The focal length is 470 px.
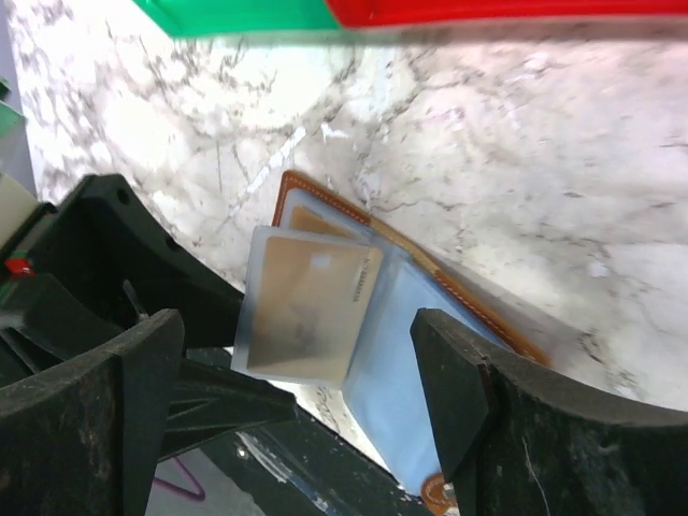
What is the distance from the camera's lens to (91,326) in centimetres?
16.2

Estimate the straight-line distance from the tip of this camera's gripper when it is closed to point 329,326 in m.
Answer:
0.085

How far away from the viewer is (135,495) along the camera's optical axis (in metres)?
0.107

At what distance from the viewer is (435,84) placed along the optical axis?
18.6cm

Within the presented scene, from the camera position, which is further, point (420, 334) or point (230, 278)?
point (230, 278)

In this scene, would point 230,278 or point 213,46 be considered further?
point 230,278

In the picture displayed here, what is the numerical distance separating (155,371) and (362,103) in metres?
0.147

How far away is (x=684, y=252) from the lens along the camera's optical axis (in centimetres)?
14.7

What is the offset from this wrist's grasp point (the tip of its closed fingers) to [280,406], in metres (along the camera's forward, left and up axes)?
(0.052, 0.014, -0.045)

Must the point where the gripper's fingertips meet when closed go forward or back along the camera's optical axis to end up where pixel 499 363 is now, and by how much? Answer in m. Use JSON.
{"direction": "back", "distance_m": 0.052}

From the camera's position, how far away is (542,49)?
6.25 inches

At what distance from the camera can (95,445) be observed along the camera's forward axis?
0.284ft

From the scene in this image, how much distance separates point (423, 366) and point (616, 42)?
0.378ft

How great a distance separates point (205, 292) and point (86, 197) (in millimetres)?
67

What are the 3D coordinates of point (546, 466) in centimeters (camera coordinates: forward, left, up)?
(6.9, -3.0, -3.0)

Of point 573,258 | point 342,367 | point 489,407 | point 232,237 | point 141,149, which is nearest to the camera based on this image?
point 489,407

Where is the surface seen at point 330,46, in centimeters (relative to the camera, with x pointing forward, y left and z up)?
(21.5, 0.7, 9.7)

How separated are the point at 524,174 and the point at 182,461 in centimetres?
42.7

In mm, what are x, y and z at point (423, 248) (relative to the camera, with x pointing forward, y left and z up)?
(209, -35, 4)

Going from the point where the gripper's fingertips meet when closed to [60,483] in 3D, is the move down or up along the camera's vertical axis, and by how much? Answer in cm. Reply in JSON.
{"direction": "down", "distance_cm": 1.9}

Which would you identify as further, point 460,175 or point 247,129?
point 247,129

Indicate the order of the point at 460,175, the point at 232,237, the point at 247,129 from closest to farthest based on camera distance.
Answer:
1. the point at 460,175
2. the point at 247,129
3. the point at 232,237

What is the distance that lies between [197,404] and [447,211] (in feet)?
0.432

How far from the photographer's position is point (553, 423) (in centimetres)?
6.7

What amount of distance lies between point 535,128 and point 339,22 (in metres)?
0.080

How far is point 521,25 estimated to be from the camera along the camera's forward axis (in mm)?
161

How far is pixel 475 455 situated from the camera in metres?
0.099
